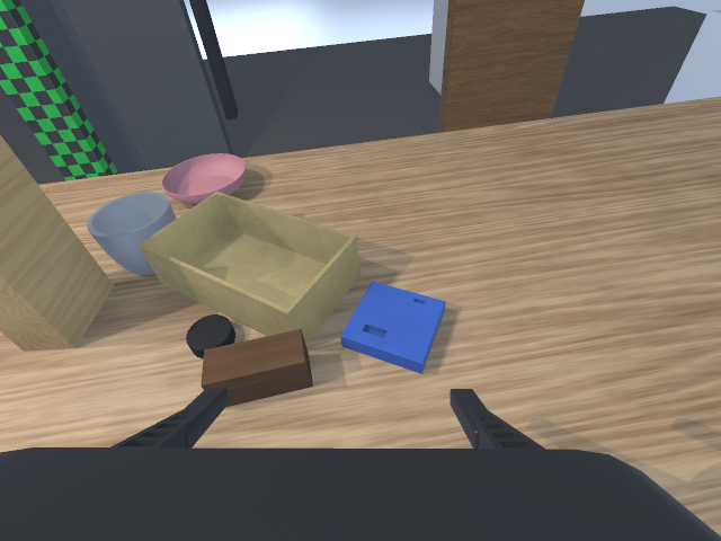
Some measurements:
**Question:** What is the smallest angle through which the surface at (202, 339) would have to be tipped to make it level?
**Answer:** 0°

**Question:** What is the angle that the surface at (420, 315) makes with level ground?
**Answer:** 0°

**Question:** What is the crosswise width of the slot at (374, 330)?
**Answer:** 0.008 meters

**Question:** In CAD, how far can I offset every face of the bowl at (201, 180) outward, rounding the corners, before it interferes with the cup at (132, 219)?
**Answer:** 0.044 meters

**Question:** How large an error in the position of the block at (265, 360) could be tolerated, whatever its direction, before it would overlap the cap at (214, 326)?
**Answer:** 0.020 meters

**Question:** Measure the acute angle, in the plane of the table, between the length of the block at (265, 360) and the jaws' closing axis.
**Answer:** 13°

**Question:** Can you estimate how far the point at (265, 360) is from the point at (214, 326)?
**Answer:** 0.089 meters

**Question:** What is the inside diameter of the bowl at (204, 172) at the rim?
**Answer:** 0.114 meters

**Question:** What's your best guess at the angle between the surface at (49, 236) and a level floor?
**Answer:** 90°

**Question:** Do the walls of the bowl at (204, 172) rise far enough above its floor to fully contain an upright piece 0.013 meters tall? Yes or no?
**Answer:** yes

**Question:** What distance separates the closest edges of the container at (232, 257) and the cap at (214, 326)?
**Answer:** 0.007 meters

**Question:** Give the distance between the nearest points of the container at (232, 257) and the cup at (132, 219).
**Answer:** 0.004 meters

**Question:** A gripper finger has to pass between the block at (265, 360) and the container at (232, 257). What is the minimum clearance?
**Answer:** 0.005 meters

